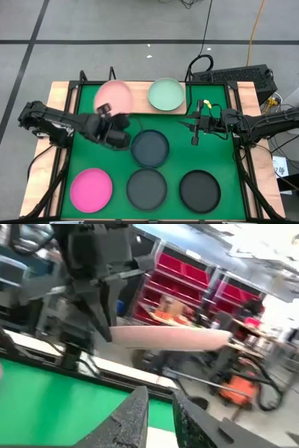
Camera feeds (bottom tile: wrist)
For alignment with the plate seen at (x=170, y=336), the direction of travel is right.
Along the tool axis, the plate seen at (x=170, y=336) sits beyond the tool tip by 0.186 m.
